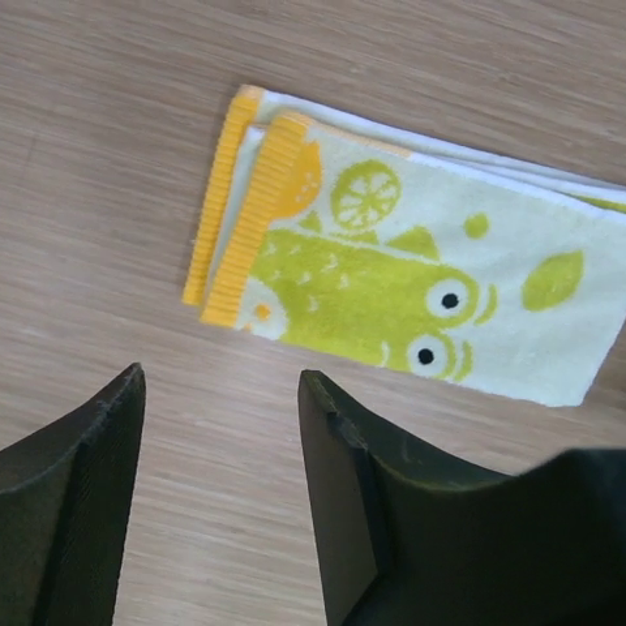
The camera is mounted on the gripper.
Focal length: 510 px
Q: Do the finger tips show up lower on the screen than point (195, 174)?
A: yes
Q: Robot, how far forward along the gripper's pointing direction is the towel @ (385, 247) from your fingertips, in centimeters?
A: 13.4
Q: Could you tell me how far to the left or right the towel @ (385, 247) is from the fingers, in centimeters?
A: 8.9 right
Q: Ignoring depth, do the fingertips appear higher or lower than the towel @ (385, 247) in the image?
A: lower
